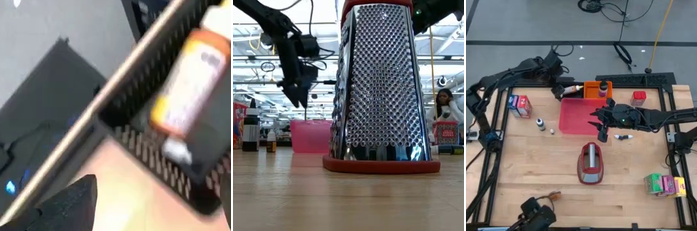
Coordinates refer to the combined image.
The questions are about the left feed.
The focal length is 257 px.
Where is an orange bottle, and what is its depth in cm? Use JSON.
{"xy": [193, 76], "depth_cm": 18.8}
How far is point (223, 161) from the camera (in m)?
0.213
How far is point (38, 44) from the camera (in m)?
1.140
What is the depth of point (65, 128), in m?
0.607
